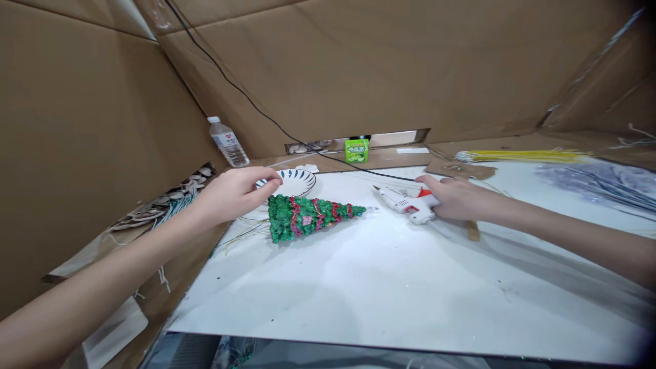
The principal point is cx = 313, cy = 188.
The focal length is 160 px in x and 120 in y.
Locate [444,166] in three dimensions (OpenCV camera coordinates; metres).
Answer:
(0.328, -0.072, 0.405)

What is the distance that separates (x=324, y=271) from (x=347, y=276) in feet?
0.10

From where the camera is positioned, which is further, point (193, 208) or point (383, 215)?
point (383, 215)

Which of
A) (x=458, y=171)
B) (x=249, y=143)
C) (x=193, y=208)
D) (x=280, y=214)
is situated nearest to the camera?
(x=193, y=208)

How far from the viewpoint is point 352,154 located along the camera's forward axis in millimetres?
482

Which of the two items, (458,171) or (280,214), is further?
(458,171)

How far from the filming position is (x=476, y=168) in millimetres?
382

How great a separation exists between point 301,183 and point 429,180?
276mm

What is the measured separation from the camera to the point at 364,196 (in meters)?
0.36

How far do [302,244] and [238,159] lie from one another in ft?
1.62

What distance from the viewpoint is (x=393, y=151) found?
0.54m

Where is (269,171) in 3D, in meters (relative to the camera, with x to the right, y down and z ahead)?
(-0.061, -0.031, 0.223)

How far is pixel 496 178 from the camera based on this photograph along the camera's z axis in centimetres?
34.5

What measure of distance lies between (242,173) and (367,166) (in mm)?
380

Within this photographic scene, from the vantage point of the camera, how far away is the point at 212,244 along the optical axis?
291 millimetres

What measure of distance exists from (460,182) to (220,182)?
0.34 meters

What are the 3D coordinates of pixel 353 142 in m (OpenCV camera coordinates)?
(0.113, -0.171, 0.460)

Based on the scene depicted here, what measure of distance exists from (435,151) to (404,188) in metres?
0.27

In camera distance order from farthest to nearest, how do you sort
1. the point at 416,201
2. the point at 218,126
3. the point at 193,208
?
1. the point at 218,126
2. the point at 416,201
3. the point at 193,208

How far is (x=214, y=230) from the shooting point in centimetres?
31.6

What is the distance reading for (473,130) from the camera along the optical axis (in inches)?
19.67

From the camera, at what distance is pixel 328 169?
0.49 metres

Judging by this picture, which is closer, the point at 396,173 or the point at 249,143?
the point at 396,173
